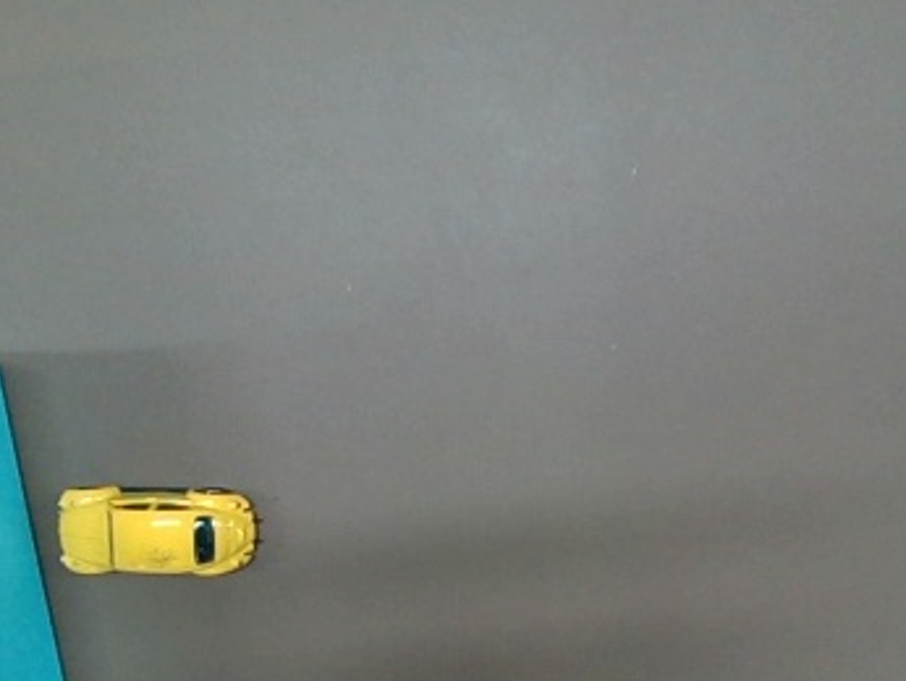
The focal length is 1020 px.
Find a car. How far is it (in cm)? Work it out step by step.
Pixel: (158, 530)
Endpoints: (58, 529), (257, 533)
Size in pixels = sqrt((257 - 58)**2 + (533 - 529)**2) = 199 px
Actual size ~ 10.6 cm
Depth = focal length * actual size / size in pixels = 1020 * 10.6 / 199 = 54.3 cm
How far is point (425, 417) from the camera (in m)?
0.560
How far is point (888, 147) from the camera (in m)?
0.537
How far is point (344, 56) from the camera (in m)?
0.528
